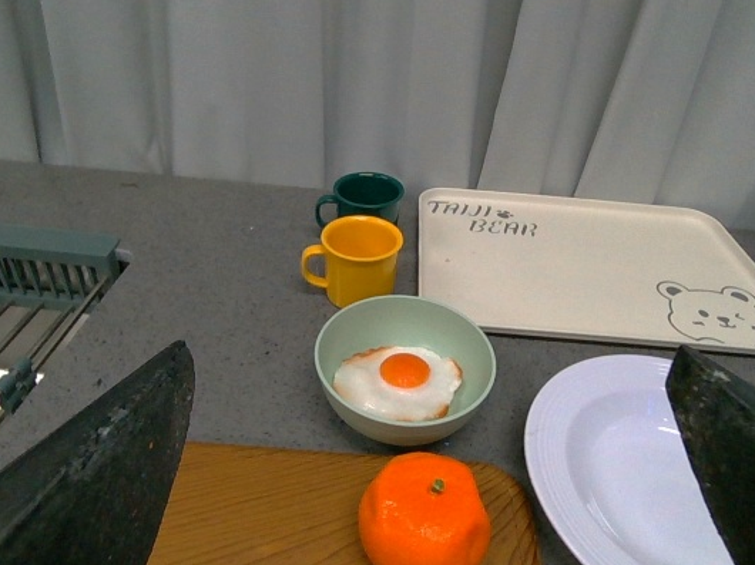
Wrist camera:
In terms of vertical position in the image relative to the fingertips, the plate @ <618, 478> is further down.
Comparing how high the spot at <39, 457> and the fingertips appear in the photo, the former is lower.
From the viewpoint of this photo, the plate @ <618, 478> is 40.6cm away.
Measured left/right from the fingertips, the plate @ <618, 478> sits 16.7cm to the right.
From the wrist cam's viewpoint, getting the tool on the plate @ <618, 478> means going down.
